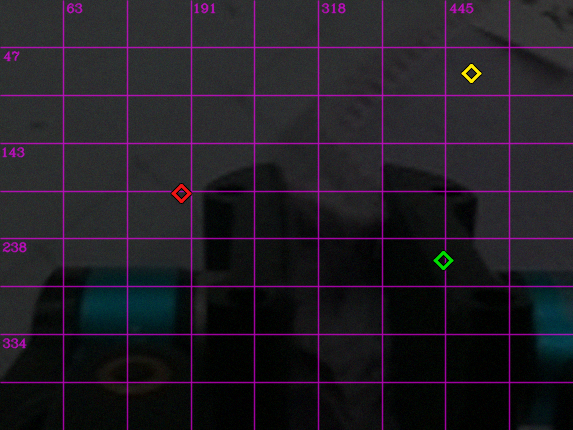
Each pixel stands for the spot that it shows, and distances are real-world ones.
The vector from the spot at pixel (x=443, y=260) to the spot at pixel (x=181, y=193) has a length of 53 millimeters.
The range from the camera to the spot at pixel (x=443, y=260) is 84 millimeters.
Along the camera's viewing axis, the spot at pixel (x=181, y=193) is 126 millimeters out.
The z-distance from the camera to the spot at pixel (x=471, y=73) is 134 millimeters.
